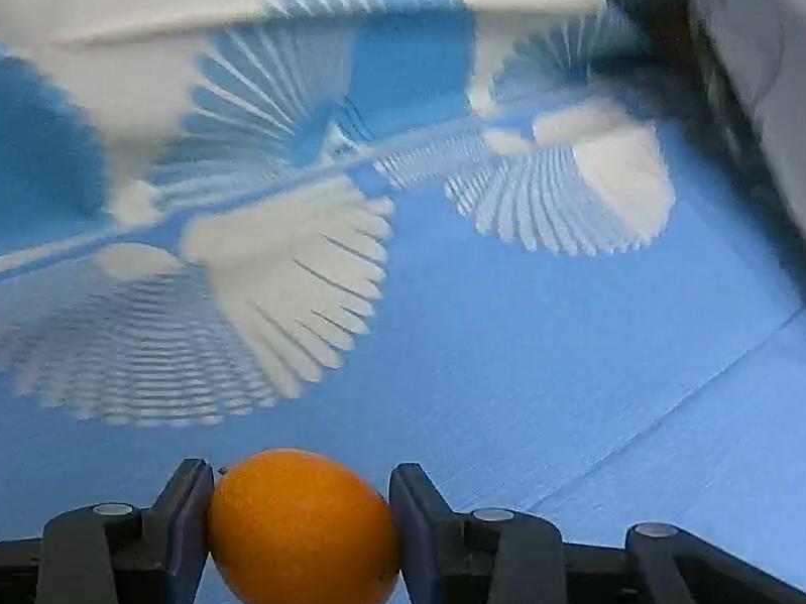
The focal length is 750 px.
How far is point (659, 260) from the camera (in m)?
0.463
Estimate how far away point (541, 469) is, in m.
0.354
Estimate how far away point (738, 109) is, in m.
0.541
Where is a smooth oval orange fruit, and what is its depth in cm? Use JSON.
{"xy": [302, 536], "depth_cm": 11.5}
